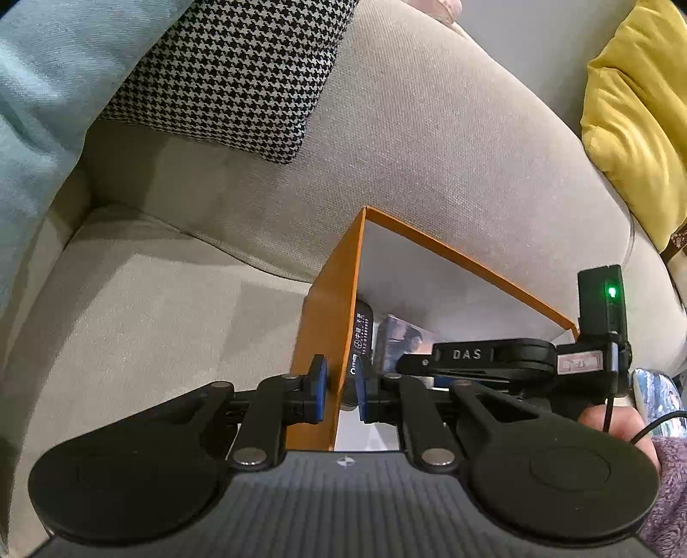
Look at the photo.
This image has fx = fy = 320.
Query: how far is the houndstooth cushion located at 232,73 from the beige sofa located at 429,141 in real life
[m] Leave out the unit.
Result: 0.18
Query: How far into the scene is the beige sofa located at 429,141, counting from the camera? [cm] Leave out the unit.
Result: 26
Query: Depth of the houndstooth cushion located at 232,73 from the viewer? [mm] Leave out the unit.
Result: 178
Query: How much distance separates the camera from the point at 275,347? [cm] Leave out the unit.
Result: 26
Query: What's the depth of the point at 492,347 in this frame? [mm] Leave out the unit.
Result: 173
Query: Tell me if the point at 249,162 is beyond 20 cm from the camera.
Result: yes
